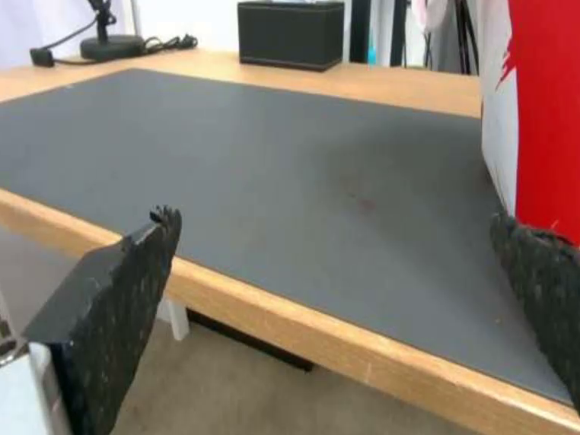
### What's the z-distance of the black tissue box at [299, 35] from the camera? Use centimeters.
75 centimeters

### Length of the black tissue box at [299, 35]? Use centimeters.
22 centimeters

